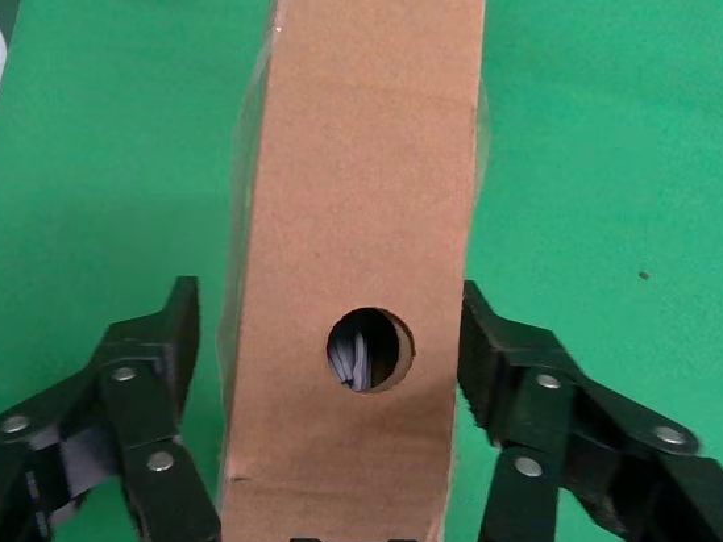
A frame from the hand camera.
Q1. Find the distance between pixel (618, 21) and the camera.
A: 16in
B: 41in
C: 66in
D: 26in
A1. A

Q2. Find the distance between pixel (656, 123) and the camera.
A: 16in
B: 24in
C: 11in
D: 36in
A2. A

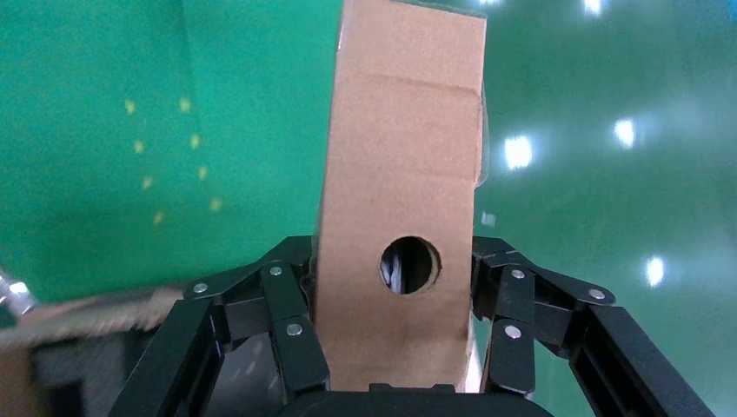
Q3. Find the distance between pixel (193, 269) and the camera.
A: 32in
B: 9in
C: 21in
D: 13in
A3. C

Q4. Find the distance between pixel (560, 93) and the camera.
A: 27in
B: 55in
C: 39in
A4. A

